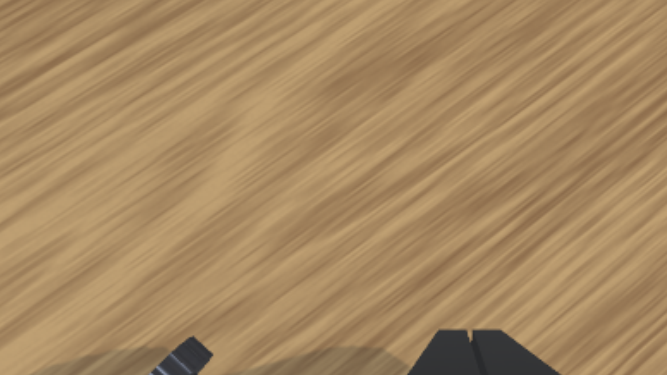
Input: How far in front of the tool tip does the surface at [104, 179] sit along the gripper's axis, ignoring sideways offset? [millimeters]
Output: Around 11 mm to go.
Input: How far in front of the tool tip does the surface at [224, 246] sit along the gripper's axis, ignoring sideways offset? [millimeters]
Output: Around 8 mm to go.
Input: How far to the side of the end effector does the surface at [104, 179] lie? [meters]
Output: Probably 0.060 m to the left.
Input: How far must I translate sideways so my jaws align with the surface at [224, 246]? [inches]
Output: 1.6 in to the left to line up with the surface at [224, 246].
